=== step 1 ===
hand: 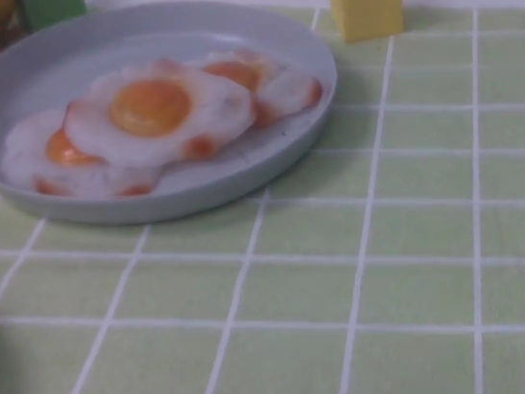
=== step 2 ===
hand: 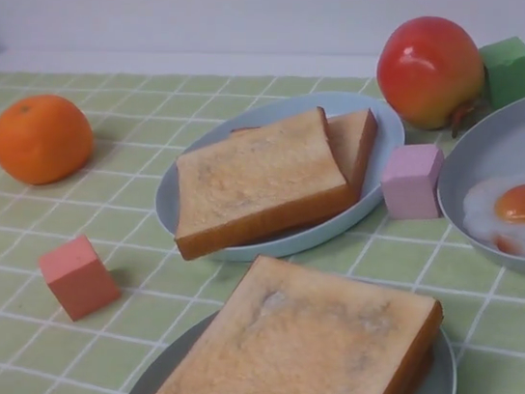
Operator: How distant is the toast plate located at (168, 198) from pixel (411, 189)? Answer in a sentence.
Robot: In the real scene, pixel (411, 189) and the toast plate located at (168, 198) are separated by 19.5 centimetres, point to point.
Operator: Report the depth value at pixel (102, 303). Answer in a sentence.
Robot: From the viewpoint of this photo, pixel (102, 303) is 59.9 centimetres away.
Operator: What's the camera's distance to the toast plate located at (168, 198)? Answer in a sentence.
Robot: The scene depth at the toast plate located at (168, 198) is 65.6 centimetres.
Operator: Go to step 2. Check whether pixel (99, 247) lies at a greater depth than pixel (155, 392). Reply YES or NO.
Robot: YES
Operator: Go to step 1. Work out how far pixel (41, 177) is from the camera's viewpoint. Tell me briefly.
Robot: Pixel (41, 177) is at a depth of 41.7 centimetres.
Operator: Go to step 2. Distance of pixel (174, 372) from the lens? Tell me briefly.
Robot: Pixel (174, 372) lies at roughly 45.6 centimetres from the camera.
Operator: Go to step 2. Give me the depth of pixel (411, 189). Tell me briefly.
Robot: The camera's distance to pixel (411, 189) comes out to 54.5 centimetres.
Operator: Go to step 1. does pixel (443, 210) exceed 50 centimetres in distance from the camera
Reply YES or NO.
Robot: NO
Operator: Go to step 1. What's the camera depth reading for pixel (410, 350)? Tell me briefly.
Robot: The range from the camera to pixel (410, 350) is 31.1 centimetres.
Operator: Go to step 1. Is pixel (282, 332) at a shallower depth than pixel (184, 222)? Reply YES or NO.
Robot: YES
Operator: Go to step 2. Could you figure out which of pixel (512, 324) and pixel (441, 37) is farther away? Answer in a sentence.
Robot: When pixel (512, 324) and pixel (441, 37) are compared by camera distance, the farther is pixel (441, 37).
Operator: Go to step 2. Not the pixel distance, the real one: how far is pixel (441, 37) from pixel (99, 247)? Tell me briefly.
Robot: As the crow flies, pixel (441, 37) to pixel (99, 247) is 28.7 centimetres.
